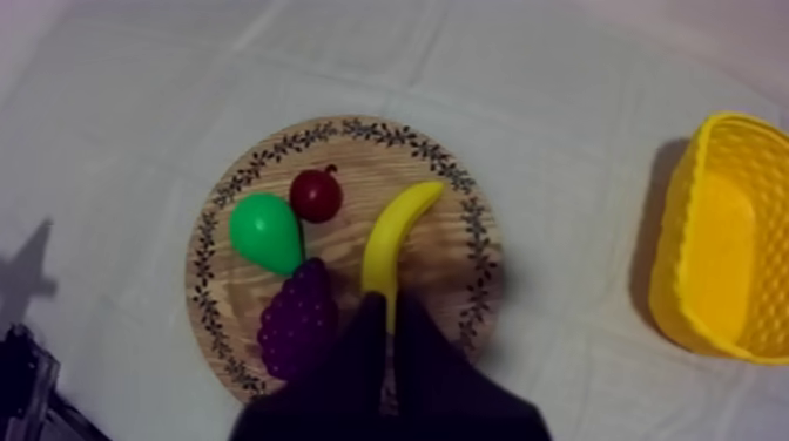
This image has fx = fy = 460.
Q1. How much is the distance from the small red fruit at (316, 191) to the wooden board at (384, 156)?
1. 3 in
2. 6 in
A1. 1. 3 in

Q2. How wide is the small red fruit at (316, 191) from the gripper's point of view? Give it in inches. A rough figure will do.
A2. 2 in

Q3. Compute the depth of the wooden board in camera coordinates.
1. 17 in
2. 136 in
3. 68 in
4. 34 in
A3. 1. 17 in

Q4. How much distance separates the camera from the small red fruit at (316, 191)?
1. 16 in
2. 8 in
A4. 1. 16 in

